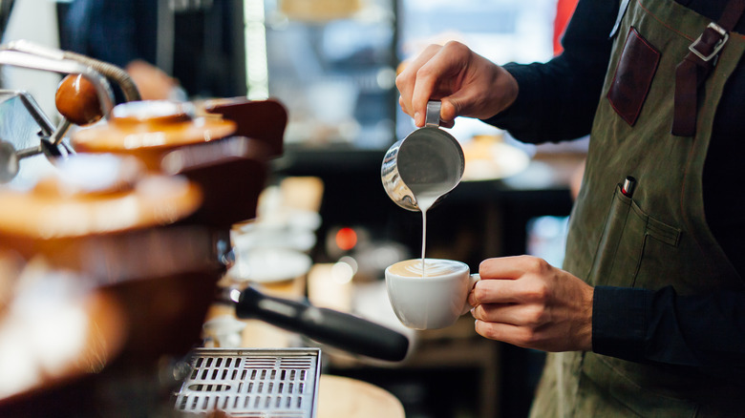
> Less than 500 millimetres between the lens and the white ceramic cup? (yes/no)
No.
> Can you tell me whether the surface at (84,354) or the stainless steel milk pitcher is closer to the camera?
The surface at (84,354).
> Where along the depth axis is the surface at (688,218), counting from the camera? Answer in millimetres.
887 millimetres.
